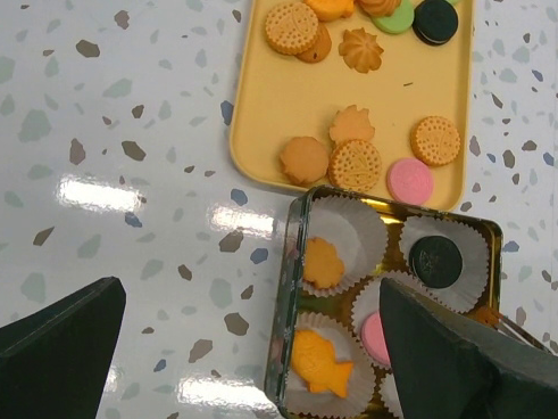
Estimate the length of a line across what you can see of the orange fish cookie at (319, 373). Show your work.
Physical span ≈ 4.1 cm
Opposite edges: (316, 393), (325, 339)
Apparent span = √((325 - 316)² + (393 - 339)²) = 55 px
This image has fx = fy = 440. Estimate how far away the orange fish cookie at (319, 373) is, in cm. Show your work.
Distance from the camera = focal length × physical span / apparent span = 440 × 4.1 / 55 = 32.8 cm
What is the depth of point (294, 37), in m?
0.382
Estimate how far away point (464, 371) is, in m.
0.085
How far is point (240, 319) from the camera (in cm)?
35.4
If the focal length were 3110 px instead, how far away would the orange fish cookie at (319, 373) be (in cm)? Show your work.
Distance from the camera = focal length × physical span / apparent span = 3110 × 4.1 / 55 = 231.8 cm
